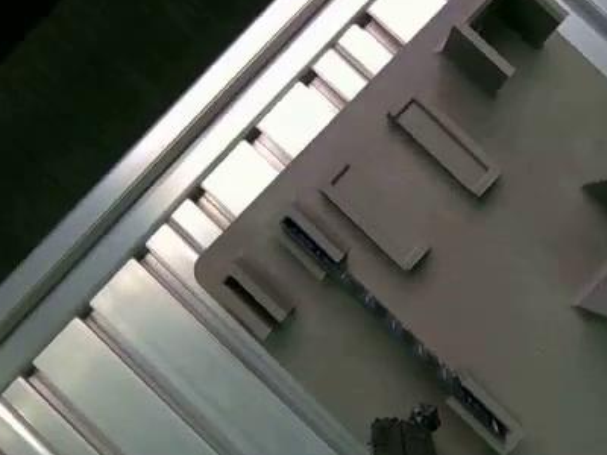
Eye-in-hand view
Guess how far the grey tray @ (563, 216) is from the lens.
The depth is 274 millimeters.

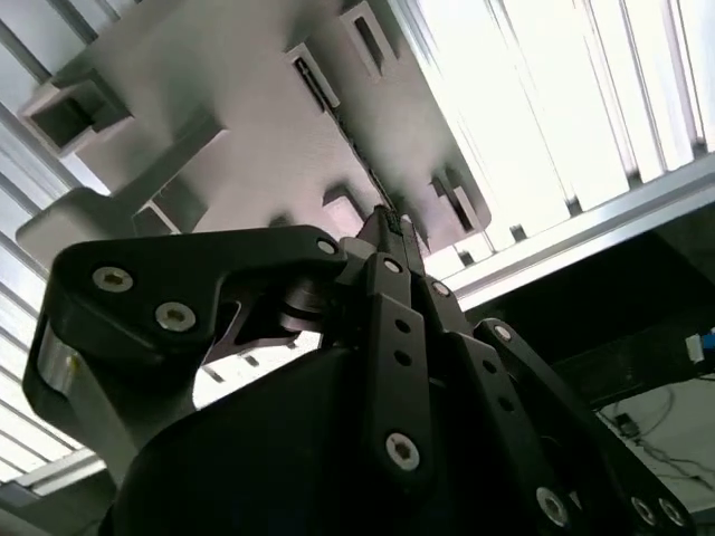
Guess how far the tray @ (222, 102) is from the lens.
The depth is 256 millimeters.

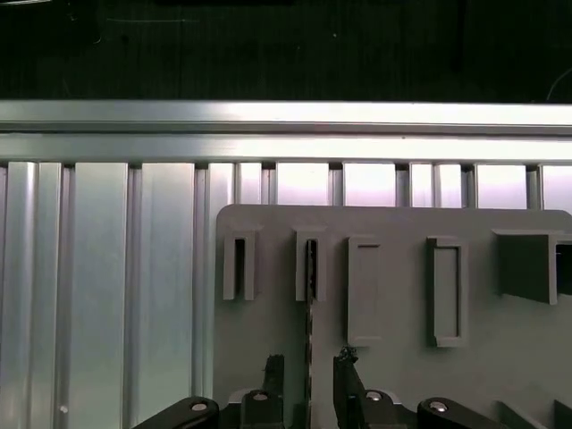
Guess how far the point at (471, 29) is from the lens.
The depth is 1057 millimeters.

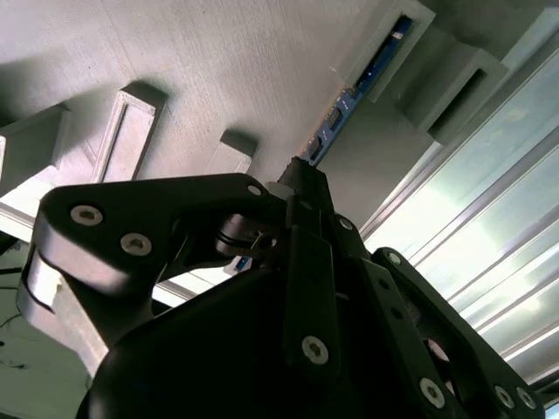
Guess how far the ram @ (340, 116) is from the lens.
The depth is 146 millimeters.

